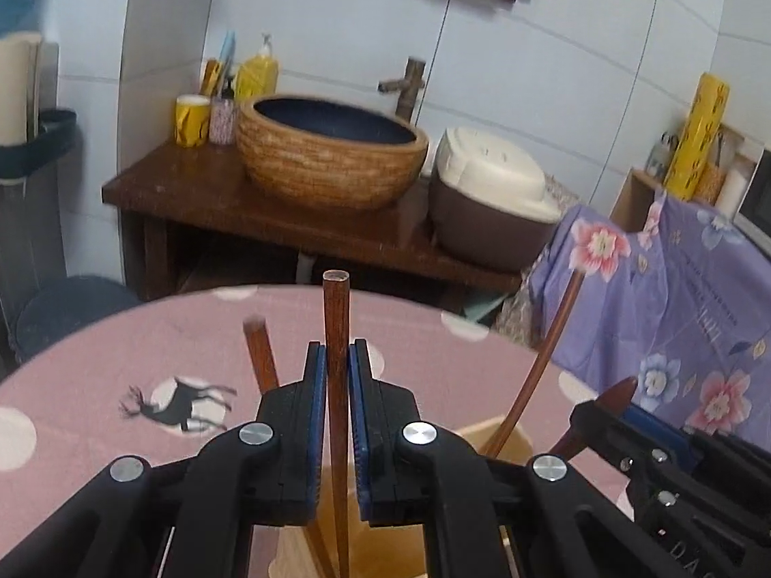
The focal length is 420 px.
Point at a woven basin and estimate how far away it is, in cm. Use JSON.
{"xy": [319, 153], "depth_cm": 66.5}
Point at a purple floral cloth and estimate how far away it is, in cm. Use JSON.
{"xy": [683, 307], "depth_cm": 73.1}
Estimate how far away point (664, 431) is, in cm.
12.2
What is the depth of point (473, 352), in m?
0.508
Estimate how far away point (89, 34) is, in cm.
60.3
